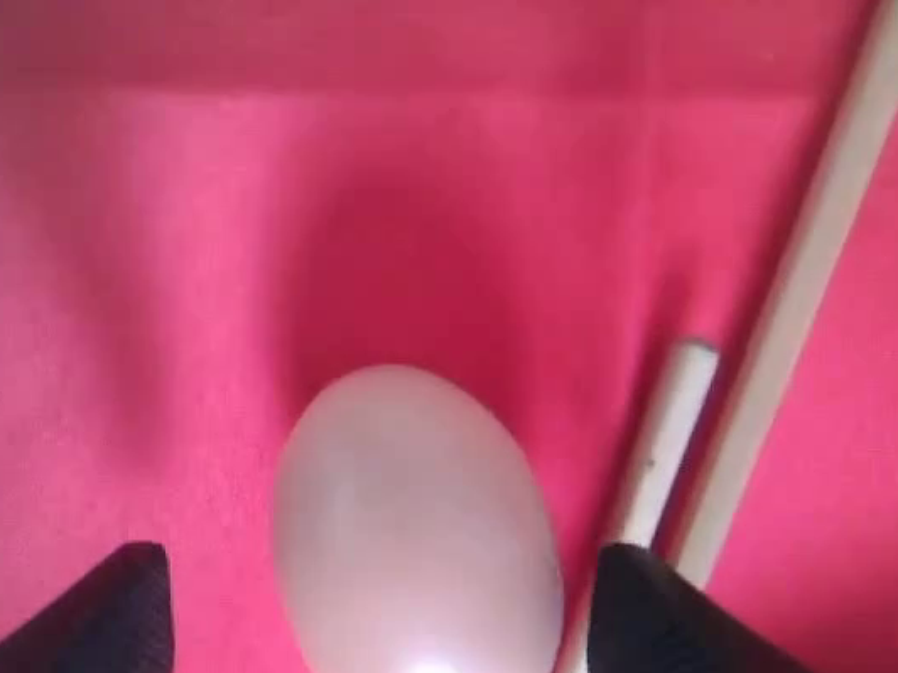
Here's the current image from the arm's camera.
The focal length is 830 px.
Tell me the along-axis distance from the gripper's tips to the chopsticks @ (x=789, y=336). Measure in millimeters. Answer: 25 millimeters.
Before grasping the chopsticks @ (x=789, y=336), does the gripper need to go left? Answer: Nope.
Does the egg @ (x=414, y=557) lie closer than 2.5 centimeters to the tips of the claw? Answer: Yep.
